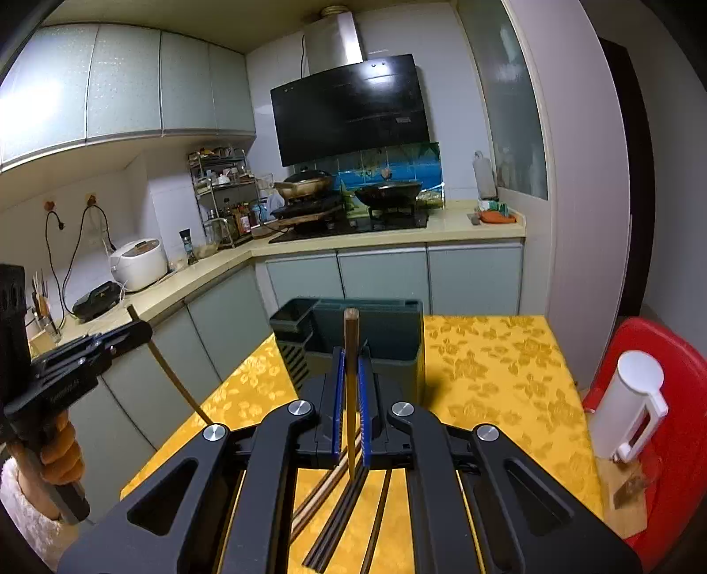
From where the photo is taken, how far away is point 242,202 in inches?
61.94

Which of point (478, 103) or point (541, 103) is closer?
point (541, 103)

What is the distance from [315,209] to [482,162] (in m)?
0.871

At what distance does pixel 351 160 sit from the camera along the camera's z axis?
1449mm

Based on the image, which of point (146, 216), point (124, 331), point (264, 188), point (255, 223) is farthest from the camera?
point (264, 188)

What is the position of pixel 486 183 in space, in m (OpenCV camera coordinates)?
(0.688, -0.540, 1.183)

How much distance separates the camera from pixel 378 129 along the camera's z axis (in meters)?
1.220

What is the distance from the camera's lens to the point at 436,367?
1.495 feet

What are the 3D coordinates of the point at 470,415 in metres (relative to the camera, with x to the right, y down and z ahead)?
(0.175, 0.183, 0.341)

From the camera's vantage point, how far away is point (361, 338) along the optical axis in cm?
37.9

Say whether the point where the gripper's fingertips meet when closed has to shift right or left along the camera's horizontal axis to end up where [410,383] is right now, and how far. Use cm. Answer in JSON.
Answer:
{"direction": "right", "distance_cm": 7.5}

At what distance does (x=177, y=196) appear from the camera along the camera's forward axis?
118.1 centimetres

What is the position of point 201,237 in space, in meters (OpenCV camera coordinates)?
(-0.850, -0.301, 1.363)

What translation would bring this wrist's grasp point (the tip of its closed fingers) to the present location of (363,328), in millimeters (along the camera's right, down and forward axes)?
(15, 16, 242)

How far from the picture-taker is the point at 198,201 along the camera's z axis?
1.322 metres

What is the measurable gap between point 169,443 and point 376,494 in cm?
36.3

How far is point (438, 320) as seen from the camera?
0.597 m

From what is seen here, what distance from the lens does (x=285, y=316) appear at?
0.417 meters

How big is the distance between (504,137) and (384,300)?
107.8 centimetres

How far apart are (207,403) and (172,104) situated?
1.332 m

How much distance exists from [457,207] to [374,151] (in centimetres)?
55.9

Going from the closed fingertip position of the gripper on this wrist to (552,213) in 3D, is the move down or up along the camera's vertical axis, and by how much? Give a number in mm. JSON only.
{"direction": "up", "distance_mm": 247}

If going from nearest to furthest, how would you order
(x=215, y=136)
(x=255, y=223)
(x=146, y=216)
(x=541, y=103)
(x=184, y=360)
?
(x=541, y=103) → (x=184, y=360) → (x=146, y=216) → (x=215, y=136) → (x=255, y=223)

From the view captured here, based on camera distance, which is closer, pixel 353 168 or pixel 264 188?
pixel 353 168

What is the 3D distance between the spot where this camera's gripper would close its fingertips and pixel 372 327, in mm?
238

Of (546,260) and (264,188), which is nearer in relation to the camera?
(546,260)

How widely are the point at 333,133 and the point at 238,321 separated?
3.516ft
